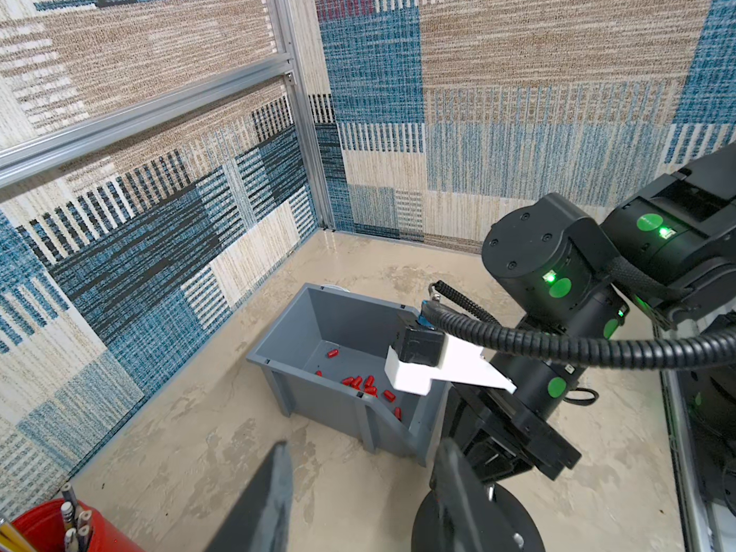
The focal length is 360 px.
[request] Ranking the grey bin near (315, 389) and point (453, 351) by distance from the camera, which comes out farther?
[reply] grey bin near (315, 389)
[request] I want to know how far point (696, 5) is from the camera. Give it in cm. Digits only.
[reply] 44.4
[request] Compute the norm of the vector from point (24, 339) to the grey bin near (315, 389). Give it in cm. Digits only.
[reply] 37.9
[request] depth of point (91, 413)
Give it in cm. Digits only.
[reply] 54.7
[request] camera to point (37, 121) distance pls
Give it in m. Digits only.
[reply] 0.421
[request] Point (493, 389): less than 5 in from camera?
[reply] no
